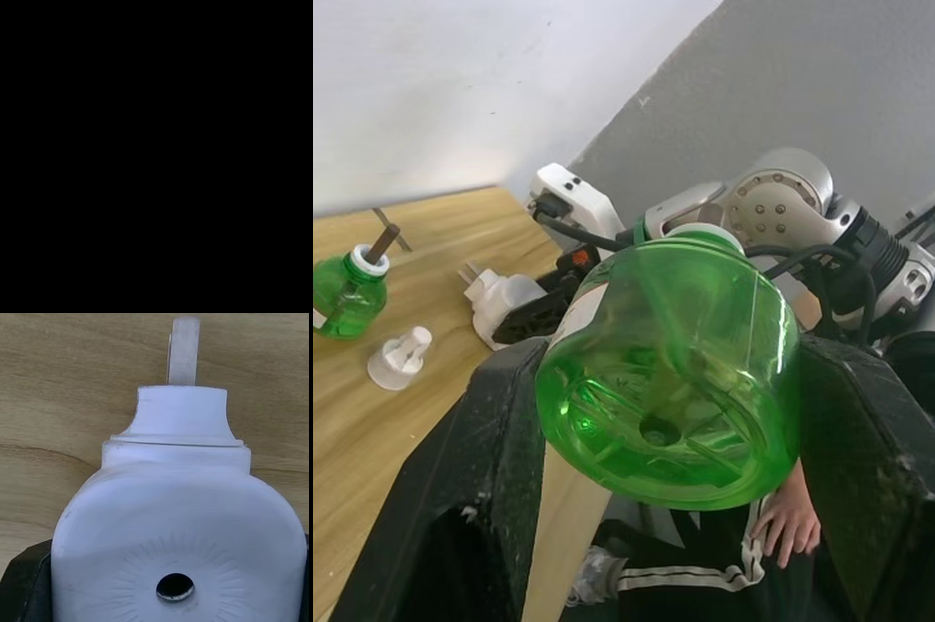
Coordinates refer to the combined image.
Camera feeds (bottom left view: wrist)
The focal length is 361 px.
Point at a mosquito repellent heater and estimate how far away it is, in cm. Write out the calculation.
Location: (176, 584)
Edge pixels: (63, 511), (294, 511)
Size in pixels = 294 - 63 = 231 px
True size: about 4.9 cm
Distance from the camera = focal length * true size / size in pixels = 361 * 4.9 / 231 = 7.7 cm
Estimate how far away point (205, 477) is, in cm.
7.4
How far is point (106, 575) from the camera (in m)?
0.077
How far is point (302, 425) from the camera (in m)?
0.113
